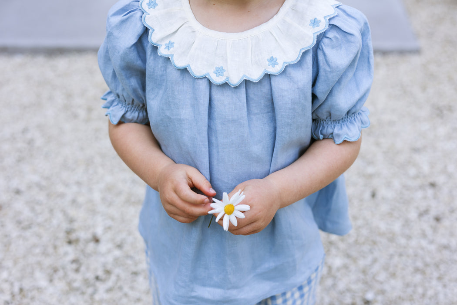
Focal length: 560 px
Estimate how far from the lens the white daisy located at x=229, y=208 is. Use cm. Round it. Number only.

60

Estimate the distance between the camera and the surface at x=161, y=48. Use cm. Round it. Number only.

64

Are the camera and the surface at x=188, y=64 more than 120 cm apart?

No

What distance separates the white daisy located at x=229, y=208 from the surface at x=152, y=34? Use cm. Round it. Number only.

22

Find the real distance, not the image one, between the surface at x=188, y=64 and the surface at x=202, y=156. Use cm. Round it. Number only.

11

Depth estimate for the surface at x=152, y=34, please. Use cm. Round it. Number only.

64

